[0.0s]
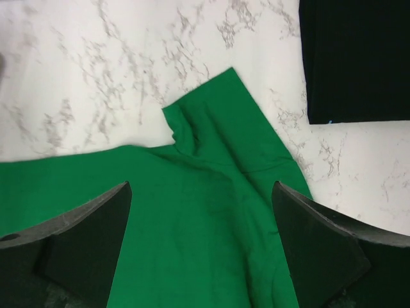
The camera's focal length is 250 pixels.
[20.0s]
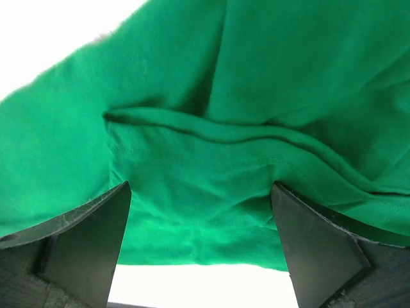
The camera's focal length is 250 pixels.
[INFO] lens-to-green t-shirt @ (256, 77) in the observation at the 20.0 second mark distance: 11.5cm
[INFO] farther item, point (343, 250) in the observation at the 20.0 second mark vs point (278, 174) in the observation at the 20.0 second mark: Point (278, 174) in the observation at the 20.0 second mark
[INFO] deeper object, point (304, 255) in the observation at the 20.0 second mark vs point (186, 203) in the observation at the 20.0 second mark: Point (186, 203) in the observation at the 20.0 second mark
